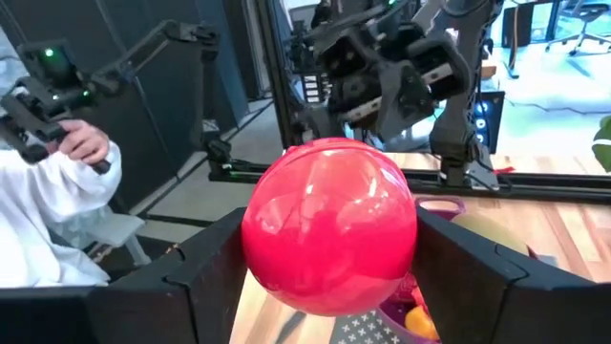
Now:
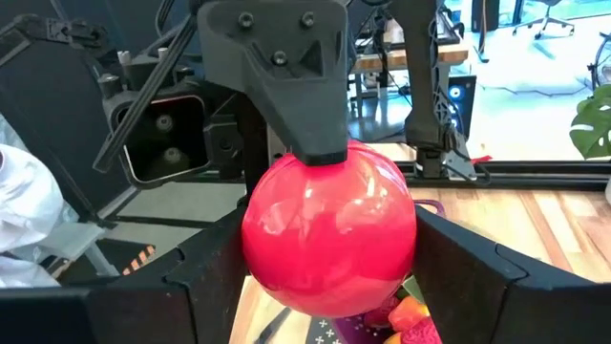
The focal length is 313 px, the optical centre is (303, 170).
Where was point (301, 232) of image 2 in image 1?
moved
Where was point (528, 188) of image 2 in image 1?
[550, 200]
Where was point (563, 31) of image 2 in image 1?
[601, 47]
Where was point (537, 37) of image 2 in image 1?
[571, 54]
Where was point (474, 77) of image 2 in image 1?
[502, 93]
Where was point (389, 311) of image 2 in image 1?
[412, 288]
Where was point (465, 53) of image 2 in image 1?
[493, 68]
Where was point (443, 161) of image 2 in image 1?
[466, 171]
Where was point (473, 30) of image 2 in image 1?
[503, 45]
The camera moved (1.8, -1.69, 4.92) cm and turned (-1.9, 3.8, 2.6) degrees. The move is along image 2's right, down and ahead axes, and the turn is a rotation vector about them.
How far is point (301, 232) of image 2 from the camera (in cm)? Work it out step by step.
Same point in image 1: it moved, so can't triangulate
Depth by eye ≈ 8.1 cm
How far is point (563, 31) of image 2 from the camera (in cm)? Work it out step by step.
Same point in image 1: (601, 47)
Lens distortion: small
With the camera's turn undone = (601, 47) rotated by (1.9, -3.8, -2.6) degrees = (562, 30)
Parallax in x = 562 - 563 = -1 px, too small to triangulate
Depth by eye ≈ 356.3 cm
